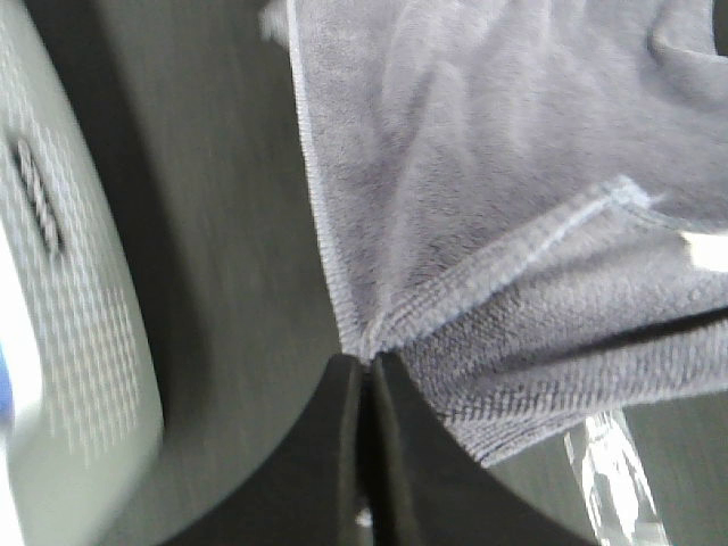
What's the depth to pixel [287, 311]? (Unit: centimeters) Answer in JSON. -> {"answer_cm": 36.7}
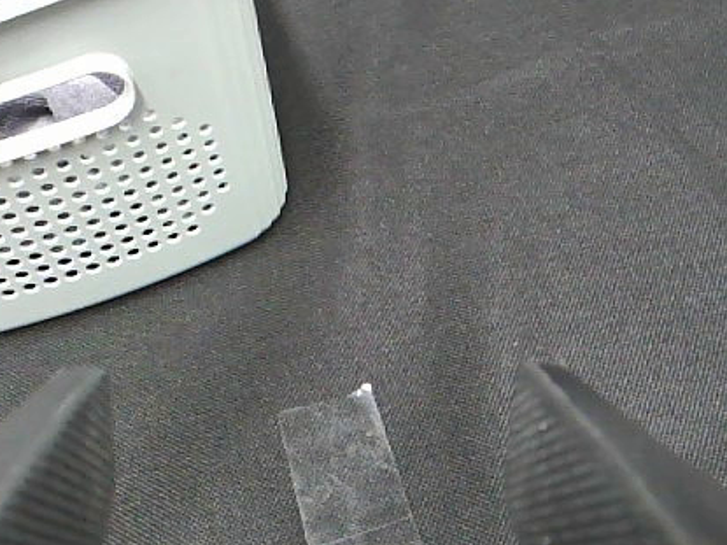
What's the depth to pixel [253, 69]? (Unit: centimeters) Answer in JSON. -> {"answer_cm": 37.4}
